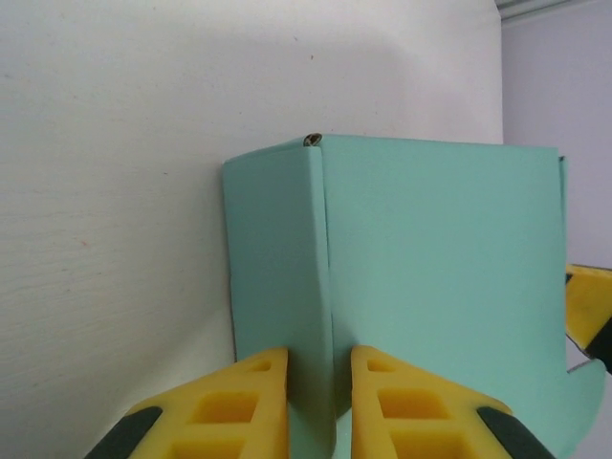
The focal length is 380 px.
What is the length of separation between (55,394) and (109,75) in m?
0.068

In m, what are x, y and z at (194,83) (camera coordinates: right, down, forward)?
(-0.030, -0.040, 0.102)

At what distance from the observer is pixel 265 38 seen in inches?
4.94

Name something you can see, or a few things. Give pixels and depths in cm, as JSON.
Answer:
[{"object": "paper box", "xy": [430, 269], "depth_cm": 9.9}]

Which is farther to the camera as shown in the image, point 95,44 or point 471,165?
point 471,165

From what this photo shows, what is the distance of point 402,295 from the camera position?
0.093 m

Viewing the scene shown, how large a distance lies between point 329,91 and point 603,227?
547 mm

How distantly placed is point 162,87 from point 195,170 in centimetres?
2.2

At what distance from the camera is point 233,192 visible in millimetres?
99

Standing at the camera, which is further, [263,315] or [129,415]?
[263,315]

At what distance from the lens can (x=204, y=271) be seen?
4.15 inches

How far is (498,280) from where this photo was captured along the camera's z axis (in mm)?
121

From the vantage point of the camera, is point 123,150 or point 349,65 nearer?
point 123,150

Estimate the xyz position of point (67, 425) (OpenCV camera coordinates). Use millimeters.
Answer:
(-49, 40, 76)

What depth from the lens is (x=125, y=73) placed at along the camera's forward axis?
0.086 metres

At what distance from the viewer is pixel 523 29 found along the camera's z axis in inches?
21.47

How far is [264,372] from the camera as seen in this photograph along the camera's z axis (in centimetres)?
7.7

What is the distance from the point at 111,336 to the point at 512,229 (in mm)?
122
